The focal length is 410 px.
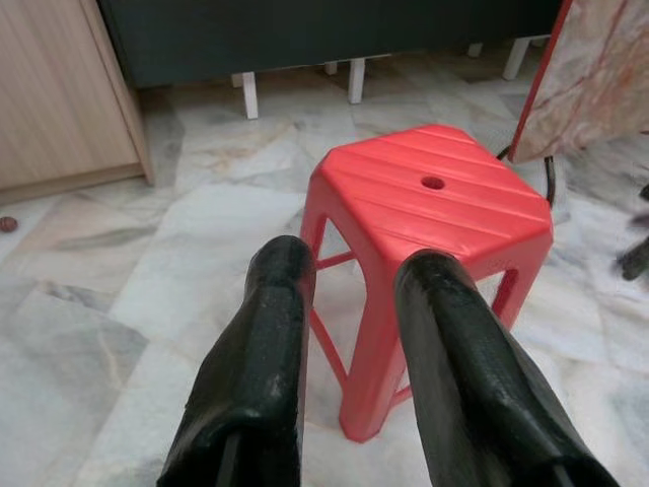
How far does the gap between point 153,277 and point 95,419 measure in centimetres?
32.4

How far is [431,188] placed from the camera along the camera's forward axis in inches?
22.75

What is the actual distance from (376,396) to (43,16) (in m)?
0.968

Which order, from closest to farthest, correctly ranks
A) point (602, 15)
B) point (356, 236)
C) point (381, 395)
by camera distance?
point (356, 236) < point (381, 395) < point (602, 15)

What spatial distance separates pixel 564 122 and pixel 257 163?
83.2cm

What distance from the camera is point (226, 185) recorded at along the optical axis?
120.1 cm

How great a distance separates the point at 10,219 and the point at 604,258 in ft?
5.068

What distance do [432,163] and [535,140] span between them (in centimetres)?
47.8

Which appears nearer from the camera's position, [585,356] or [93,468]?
[93,468]

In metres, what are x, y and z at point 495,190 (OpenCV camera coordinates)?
(0.231, -0.078, 0.580)

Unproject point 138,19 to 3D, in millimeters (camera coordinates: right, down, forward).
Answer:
(-482, -565, 1020)

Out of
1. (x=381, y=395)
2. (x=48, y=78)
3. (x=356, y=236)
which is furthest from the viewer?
(x=48, y=78)

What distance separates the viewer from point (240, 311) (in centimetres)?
7.3

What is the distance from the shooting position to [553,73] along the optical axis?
2.723 ft

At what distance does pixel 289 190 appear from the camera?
1204mm

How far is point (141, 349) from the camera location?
0.855 meters

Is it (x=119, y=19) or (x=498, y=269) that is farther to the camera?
(x=119, y=19)

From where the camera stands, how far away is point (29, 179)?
102.9 centimetres

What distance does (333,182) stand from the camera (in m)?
0.576

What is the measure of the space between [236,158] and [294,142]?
20.0 cm

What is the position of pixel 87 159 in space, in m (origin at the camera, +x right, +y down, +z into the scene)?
(-0.627, -0.222, 1.054)

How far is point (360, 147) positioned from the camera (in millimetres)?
635

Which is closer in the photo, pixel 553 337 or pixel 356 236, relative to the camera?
pixel 356 236
